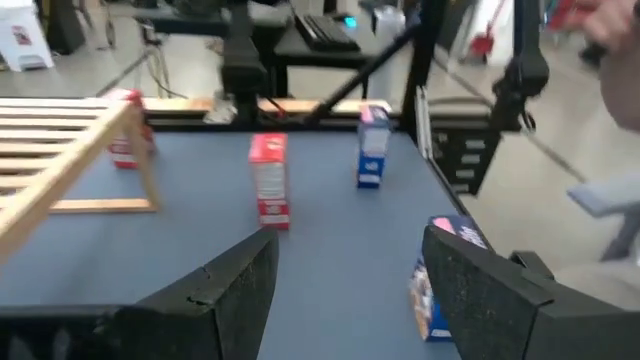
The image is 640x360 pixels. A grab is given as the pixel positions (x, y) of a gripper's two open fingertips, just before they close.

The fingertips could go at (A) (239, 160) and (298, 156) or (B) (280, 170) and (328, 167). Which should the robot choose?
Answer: A

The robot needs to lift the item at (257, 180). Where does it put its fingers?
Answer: [[244, 166], [293, 164]]

